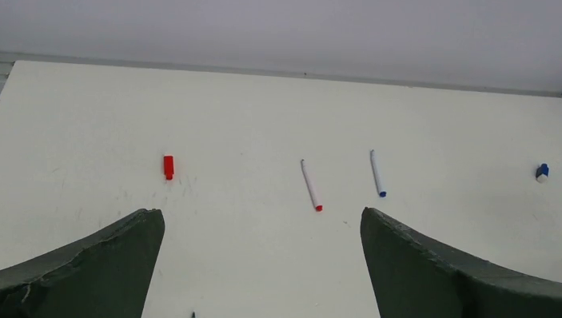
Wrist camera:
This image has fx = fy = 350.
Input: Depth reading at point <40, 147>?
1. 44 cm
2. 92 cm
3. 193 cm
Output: 1
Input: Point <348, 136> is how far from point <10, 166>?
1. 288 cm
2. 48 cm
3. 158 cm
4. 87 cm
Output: 2
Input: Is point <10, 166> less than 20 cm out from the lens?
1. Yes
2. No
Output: 2
